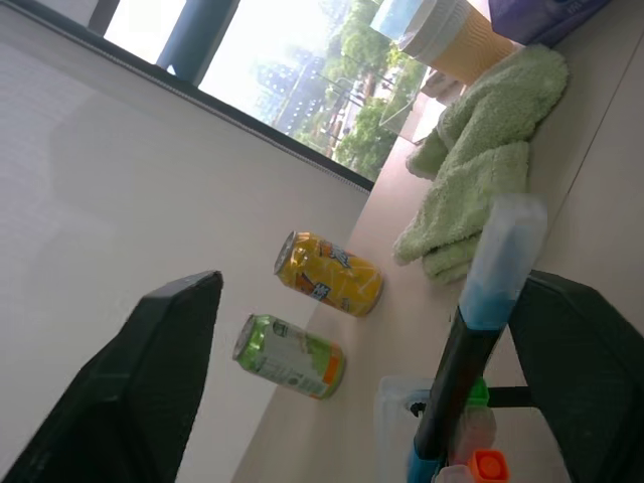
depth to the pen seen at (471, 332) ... 3 inches
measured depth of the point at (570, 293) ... 3 inches
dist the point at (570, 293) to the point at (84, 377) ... 3 inches
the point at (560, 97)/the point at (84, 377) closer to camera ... The point at (84, 377)
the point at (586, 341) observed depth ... 3 inches
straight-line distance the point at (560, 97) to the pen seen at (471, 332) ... 11 inches
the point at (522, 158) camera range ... 11 inches
